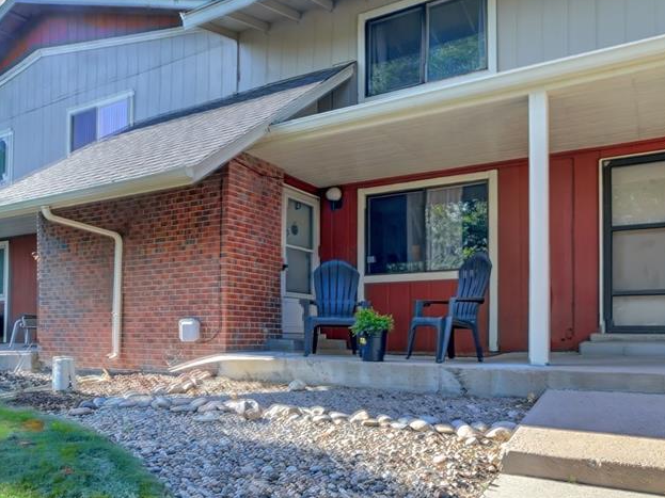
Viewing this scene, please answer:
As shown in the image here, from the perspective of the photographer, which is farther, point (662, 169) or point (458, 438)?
point (662, 169)

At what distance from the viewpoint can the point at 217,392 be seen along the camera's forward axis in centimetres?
523

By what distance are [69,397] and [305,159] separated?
3.42 meters

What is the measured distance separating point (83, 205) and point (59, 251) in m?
0.74

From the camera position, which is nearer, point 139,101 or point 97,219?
point 97,219

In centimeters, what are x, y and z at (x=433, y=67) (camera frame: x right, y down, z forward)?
(113, -203, 653)

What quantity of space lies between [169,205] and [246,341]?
179 centimetres

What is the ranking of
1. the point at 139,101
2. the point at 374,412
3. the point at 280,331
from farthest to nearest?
the point at 139,101 > the point at 280,331 > the point at 374,412

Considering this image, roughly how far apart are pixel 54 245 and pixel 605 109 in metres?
6.67

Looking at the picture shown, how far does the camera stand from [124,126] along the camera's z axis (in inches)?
371

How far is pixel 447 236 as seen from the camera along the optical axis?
6.98m

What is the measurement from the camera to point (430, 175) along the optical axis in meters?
7.08

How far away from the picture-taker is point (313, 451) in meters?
3.30

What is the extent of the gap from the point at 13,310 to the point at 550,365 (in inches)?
383

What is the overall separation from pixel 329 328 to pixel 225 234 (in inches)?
81.6

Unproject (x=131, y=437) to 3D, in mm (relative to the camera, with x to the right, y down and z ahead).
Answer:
(-1247, 1173, 3678)

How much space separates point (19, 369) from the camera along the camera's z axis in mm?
7529

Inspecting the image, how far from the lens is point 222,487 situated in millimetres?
2795

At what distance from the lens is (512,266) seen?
6.55 metres

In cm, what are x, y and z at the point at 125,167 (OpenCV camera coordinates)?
(-220, -86, 627)

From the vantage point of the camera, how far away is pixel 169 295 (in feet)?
21.6

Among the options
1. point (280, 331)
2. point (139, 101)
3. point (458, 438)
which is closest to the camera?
point (458, 438)
